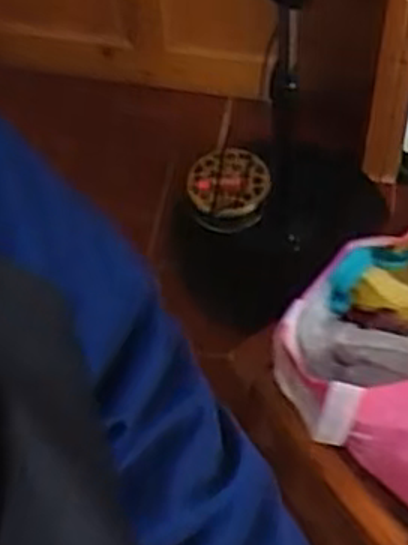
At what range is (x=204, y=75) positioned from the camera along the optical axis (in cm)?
172.3

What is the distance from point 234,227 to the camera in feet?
5.073

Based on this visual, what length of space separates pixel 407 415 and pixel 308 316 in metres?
0.126

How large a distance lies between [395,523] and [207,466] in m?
0.637

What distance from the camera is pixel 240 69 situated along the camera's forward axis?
168.6 cm

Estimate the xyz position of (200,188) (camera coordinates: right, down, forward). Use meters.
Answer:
(-0.006, -0.141, 1.562)

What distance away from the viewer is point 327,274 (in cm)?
90.2

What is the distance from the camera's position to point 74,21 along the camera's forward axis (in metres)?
1.679

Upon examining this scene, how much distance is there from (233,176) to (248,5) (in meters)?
0.292

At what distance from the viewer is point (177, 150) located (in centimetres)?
185.0

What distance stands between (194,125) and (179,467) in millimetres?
1453

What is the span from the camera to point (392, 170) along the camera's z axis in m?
1.614

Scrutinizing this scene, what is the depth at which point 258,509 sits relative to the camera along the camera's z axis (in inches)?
16.85

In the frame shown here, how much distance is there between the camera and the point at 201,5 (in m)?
1.574

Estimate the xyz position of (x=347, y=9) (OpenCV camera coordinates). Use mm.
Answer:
(203, -374, 1282)

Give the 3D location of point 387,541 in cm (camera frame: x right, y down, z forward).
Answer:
(19.5, 28.1, 99.7)
